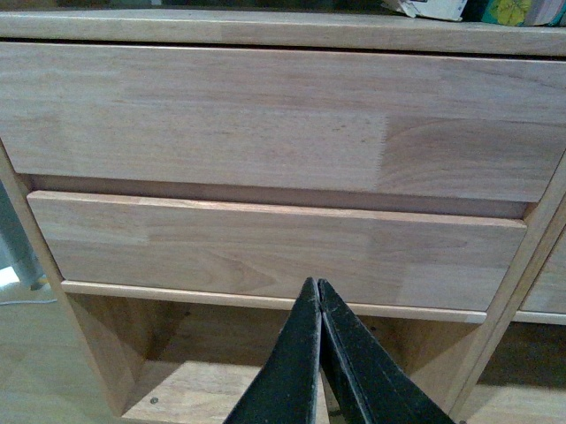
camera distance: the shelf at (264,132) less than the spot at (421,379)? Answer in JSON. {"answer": true}
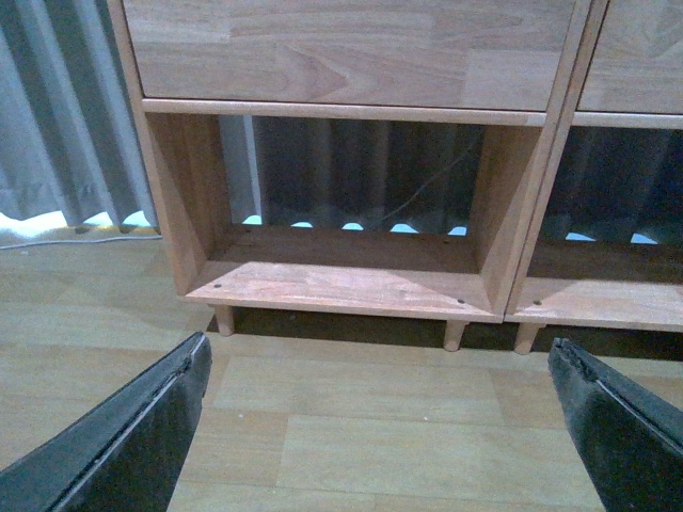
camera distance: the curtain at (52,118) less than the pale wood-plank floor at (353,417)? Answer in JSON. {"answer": false}
